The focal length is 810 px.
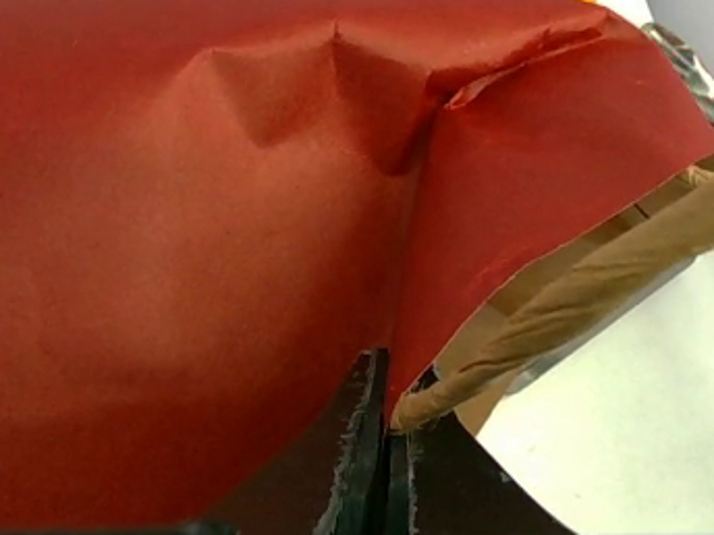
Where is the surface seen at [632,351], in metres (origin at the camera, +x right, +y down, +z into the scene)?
(0.204, 0.062, 0.583)

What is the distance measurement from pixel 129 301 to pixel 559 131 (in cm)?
9.6

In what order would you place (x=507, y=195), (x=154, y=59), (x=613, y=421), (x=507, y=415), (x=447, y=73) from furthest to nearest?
(x=613, y=421) → (x=507, y=415) → (x=154, y=59) → (x=447, y=73) → (x=507, y=195)

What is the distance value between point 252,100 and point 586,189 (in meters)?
0.087

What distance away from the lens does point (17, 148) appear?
0.186 m

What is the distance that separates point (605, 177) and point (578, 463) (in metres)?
0.408

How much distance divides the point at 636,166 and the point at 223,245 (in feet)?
0.300

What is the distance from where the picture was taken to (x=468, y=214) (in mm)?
139

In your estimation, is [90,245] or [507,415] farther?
[507,415]

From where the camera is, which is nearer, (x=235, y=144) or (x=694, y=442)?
(x=235, y=144)

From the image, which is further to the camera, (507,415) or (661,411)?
(661,411)

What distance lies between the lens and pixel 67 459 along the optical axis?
0.554 feet

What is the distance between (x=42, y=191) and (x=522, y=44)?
0.108 m

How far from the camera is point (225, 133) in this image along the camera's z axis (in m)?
0.185

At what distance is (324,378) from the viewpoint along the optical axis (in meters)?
0.177

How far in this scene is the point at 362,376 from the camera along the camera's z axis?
0.133 meters

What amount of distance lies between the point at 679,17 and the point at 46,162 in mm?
837

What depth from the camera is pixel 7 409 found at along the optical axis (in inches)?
6.76

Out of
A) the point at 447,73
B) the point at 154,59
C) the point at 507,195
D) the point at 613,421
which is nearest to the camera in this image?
the point at 507,195

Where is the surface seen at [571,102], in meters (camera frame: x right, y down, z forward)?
(0.042, -0.032, 0.154)

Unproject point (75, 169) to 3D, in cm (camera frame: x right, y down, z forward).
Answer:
(-6.1, -2.2, 18.3)

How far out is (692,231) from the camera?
0.320ft

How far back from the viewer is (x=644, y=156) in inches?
5.20
